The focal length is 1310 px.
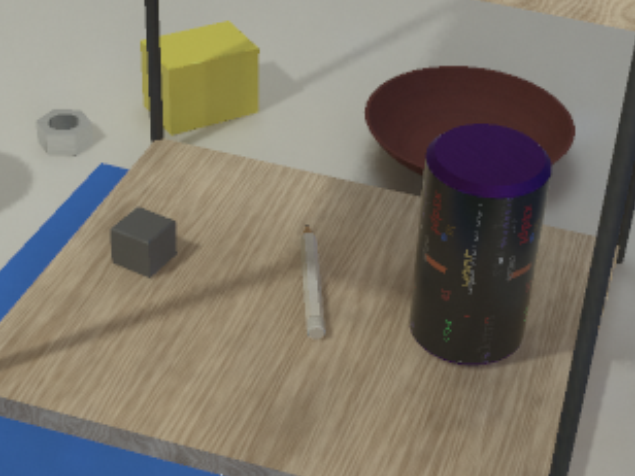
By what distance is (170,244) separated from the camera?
0.782 metres

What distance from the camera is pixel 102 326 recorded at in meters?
0.741

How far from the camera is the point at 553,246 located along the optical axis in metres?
0.814

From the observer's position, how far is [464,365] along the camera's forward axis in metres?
0.723

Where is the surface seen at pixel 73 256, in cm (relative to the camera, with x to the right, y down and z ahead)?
(-14.3, 1.1, 79.0)

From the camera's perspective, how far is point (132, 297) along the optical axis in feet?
2.499

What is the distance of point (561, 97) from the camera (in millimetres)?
991

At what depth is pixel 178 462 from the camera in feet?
2.232

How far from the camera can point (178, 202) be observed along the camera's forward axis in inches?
32.93

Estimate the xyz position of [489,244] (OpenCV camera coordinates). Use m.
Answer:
(0.088, 0.003, 0.667)

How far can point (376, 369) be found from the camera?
71.9 cm
